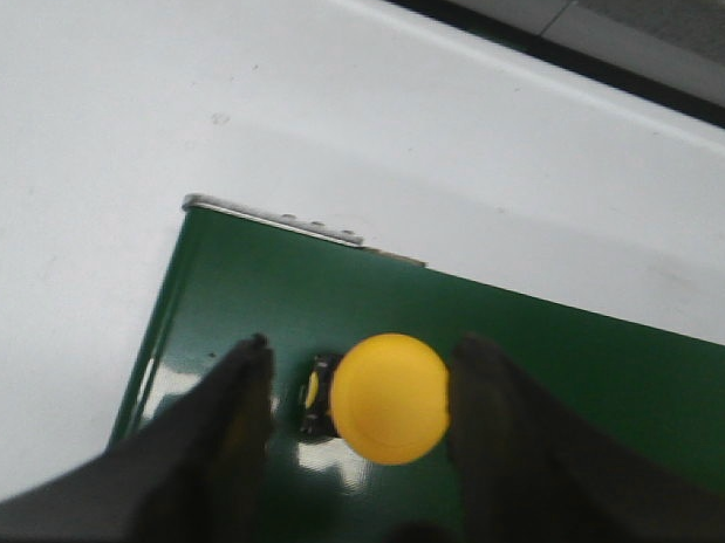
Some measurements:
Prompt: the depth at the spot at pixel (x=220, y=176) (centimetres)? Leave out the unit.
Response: 31.6

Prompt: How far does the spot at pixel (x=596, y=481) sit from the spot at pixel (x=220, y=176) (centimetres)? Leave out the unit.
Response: 27.8

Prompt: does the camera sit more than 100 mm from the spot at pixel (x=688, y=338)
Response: Yes.

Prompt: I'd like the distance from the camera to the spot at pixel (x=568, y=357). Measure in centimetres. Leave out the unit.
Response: 27.0

